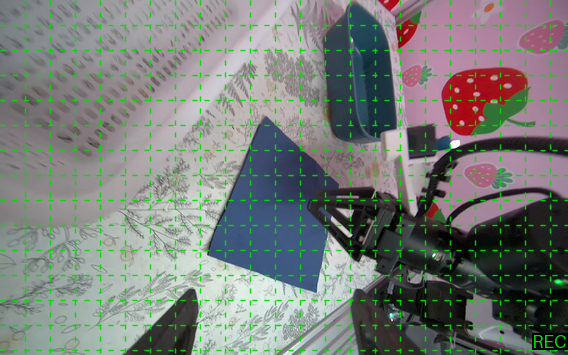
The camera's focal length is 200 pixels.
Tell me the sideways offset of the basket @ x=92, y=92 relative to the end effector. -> Left by 17 centimeters
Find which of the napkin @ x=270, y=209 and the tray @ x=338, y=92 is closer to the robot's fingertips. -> The napkin
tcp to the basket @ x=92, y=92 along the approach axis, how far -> 14 centimeters
